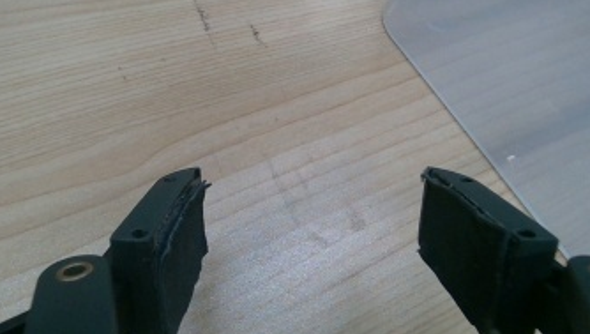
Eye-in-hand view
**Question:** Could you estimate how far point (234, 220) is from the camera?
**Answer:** About 13.8 cm.

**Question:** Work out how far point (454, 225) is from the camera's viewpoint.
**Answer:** The camera is 8.7 cm from point (454, 225).

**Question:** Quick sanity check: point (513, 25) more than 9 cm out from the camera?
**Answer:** yes

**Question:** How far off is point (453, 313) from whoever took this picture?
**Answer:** That's 13.2 cm.

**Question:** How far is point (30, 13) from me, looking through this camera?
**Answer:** Its depth is about 17.2 cm.

